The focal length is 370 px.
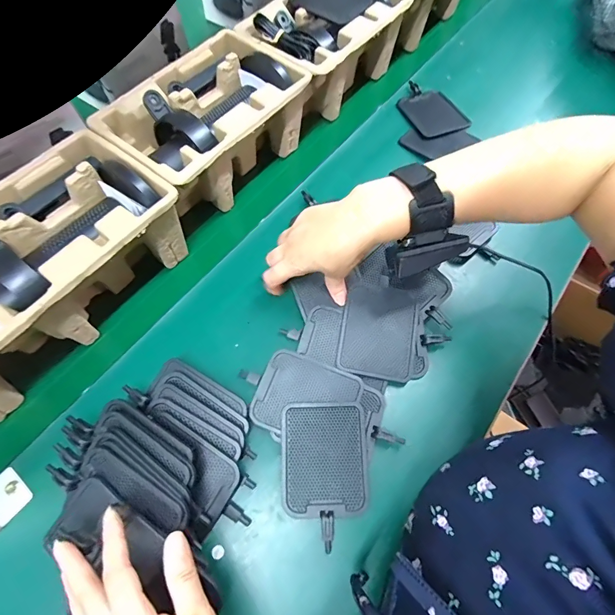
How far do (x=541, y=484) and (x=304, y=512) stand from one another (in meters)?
0.214

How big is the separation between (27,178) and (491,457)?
47.7 centimetres

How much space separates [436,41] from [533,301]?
0.544 meters

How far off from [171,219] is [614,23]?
30.41 inches

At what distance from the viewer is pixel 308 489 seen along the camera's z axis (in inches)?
13.34

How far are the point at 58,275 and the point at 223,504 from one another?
250 mm

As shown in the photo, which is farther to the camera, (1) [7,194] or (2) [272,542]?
(1) [7,194]

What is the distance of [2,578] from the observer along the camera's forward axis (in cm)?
32.3

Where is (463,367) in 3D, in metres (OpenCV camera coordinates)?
(0.187, 0.072, 0.438)

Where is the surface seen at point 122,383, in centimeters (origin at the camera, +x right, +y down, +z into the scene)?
(-18.7, 7.7, 37.1)

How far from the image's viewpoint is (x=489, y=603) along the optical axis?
0.557 feet

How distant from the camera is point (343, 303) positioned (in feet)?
1.327

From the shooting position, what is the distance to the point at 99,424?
0.333 meters

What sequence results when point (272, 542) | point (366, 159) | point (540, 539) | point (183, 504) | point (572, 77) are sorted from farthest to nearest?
point (572, 77) > point (366, 159) > point (272, 542) > point (183, 504) > point (540, 539)

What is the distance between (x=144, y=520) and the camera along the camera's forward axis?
29.2 centimetres

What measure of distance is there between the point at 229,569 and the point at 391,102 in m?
0.648

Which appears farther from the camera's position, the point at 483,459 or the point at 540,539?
the point at 483,459

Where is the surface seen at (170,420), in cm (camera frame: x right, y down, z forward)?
(-12.7, 10.5, 34.0)

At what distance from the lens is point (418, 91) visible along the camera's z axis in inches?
22.83

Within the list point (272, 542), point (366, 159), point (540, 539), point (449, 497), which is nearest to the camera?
point (540, 539)

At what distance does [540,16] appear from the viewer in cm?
66.2

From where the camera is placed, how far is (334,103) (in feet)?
1.754

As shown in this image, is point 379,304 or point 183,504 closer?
point 183,504
